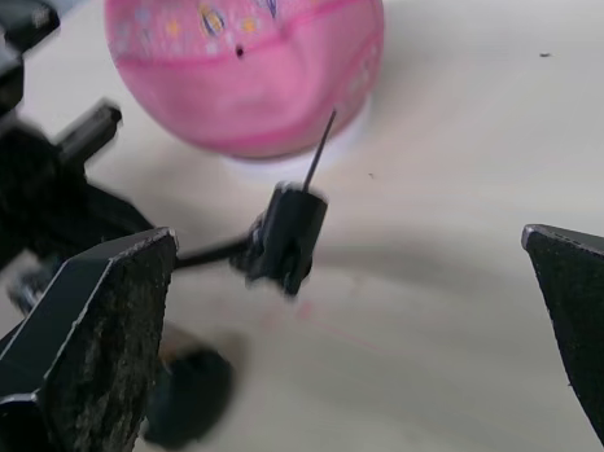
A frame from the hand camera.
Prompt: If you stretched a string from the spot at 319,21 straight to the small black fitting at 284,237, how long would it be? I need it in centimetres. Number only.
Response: 14

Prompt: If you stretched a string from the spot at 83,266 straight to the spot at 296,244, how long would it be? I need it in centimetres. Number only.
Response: 10

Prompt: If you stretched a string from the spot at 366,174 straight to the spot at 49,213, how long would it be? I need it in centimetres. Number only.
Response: 18

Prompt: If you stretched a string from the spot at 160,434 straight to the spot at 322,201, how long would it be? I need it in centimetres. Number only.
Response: 12

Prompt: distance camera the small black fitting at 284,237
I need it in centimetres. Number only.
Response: 17

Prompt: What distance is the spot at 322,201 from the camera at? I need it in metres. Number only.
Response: 0.17

